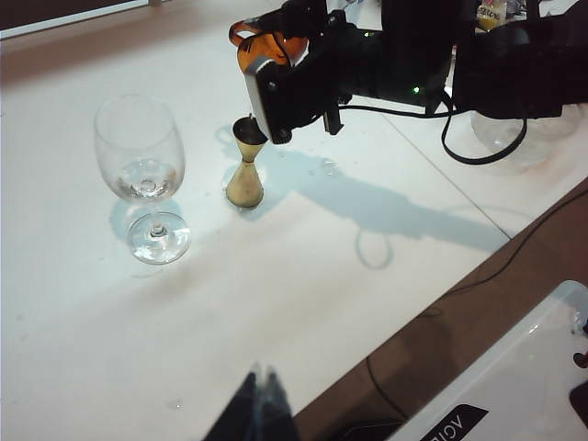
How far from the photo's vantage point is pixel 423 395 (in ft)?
3.551

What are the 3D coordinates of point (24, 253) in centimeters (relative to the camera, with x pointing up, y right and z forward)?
(-3.6, -32.0, 48.4)

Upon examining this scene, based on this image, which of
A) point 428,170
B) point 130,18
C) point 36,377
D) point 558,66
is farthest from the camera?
point 130,18

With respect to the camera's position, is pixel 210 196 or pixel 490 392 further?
pixel 210 196

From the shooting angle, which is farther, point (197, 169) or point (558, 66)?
point (197, 169)

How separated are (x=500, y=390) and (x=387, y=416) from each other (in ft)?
2.061

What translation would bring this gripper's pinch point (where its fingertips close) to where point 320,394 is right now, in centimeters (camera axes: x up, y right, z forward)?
(-15.1, 2.9, 36.3)

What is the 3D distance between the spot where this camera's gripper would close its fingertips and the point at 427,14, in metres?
0.297

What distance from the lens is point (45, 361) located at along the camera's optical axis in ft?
1.409

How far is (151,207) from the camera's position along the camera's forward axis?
21.40 inches

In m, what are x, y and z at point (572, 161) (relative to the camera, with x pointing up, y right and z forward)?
(0.106, 0.475, 0.735)

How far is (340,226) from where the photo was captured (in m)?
0.579

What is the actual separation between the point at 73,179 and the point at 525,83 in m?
0.521

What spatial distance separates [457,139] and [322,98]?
411 mm

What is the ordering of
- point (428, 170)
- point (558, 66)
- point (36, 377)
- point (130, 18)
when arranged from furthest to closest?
point (130, 18), point (428, 170), point (36, 377), point (558, 66)

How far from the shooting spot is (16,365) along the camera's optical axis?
423mm

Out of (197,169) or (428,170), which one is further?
(428,170)

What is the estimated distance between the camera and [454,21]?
308 millimetres

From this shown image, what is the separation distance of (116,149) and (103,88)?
325 mm

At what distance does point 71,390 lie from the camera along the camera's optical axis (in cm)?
42.0

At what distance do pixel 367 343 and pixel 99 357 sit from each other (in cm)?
29.6

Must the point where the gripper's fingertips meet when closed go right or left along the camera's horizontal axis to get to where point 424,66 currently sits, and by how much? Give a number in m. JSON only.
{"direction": "right", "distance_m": 0.107}

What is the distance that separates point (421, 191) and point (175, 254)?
0.370 metres

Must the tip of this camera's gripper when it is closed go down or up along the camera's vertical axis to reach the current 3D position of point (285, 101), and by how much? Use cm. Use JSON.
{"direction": "up", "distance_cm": 14.1}

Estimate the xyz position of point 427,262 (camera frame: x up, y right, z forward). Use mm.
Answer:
(-56, 172, 572)

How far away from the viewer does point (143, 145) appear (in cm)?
42.2

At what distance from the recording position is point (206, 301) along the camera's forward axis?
49.1 centimetres
